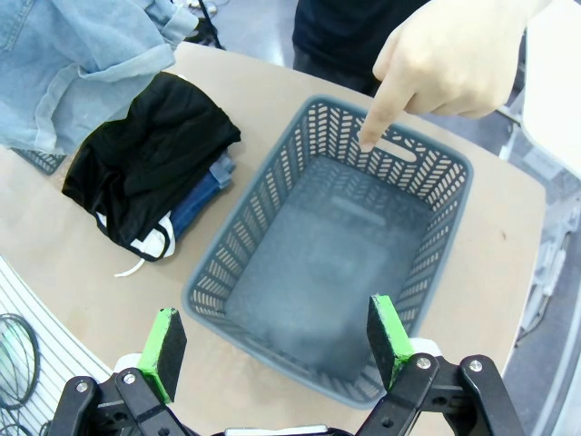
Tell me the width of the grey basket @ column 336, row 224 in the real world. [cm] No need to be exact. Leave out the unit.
22
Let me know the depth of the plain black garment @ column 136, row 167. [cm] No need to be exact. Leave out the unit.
43
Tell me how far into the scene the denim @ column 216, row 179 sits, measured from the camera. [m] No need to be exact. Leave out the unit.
0.46
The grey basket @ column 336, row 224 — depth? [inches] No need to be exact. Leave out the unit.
18
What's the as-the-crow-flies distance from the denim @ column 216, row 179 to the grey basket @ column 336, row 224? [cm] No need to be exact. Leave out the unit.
18
